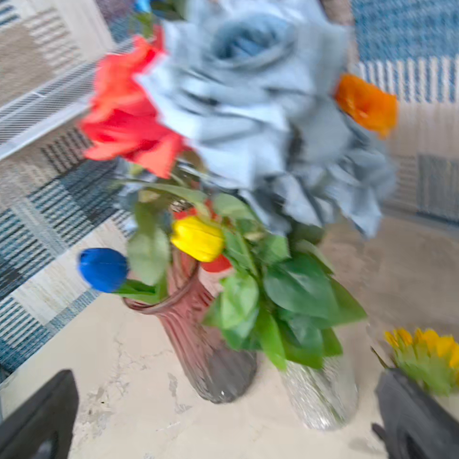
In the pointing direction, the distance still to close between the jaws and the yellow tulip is 16.5 cm.
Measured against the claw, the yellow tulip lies left.
